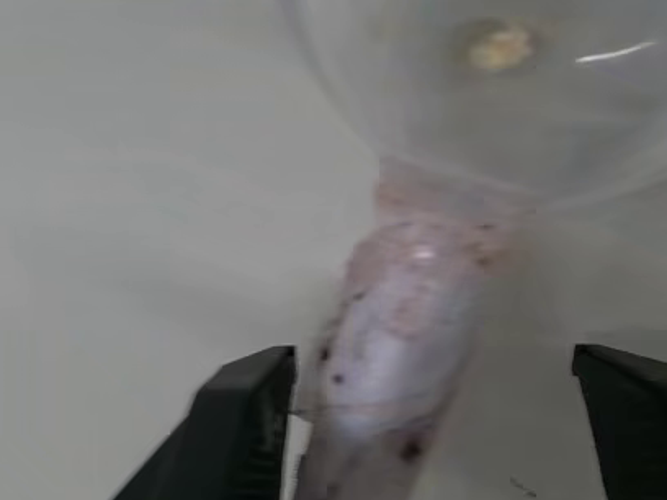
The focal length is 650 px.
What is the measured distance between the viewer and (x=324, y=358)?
0.091 meters

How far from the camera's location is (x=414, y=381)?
8.3cm

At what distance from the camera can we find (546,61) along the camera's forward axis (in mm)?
101

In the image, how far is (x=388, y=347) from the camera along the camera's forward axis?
0.083m

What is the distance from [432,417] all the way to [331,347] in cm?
1.7

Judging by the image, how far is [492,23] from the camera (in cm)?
10.2

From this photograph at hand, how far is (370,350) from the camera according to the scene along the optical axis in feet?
0.275

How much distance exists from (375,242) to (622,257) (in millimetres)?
40

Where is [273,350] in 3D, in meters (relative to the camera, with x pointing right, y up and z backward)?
(-0.008, -0.015, -0.093)

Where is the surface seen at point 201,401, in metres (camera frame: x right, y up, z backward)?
(-0.015, -0.018, -0.074)

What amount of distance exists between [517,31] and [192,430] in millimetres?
77

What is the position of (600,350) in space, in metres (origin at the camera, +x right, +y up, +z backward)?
(0.039, -0.015, -0.090)

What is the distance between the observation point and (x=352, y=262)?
0.303 ft

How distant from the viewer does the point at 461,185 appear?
94mm

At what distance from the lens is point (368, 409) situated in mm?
83
